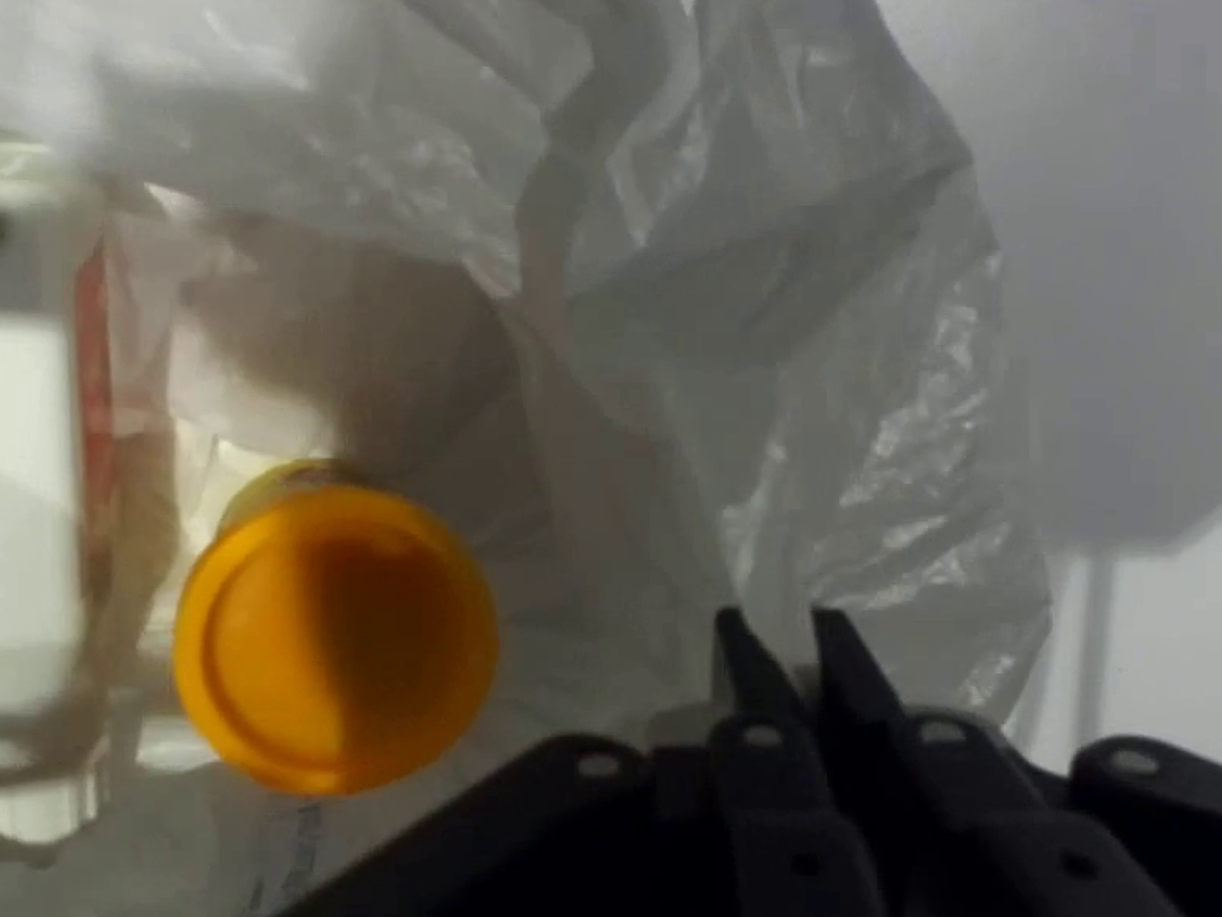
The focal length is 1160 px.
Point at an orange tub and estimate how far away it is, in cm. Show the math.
Pixel: (335, 642)
Endpoints: (196, 560), (471, 722)
Size in the image = √((471 - 196)² + (722 - 560)²) = 319 px
Actual size ≈ 5.1 cm
Depth = focal length × actual size / size in the image = 1160 × 5.1 / 319 = 18.5 cm
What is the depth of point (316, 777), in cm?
18.6
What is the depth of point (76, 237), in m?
0.16
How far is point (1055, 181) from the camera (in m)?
0.25
